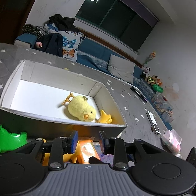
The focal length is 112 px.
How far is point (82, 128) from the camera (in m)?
0.210
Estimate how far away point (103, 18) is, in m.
2.030
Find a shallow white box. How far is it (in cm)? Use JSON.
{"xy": [12, 84], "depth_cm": 19.8}
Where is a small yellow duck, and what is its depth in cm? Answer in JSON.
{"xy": [105, 117], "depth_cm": 30.4}
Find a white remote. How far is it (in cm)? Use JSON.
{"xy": [153, 122], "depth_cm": 51.9}
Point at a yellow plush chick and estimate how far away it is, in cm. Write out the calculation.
Pixel: (81, 109)
Opposite edges: (74, 116), (87, 99)
Span in the image = sqrt((87 - 74)^2 + (116 - 99)^2) = 21 px
Real span: about 5.5 cm
Distance = focal length * real span / span in the image = 112 * 5.5 / 21 = 29.3 cm
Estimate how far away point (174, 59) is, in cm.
175.7
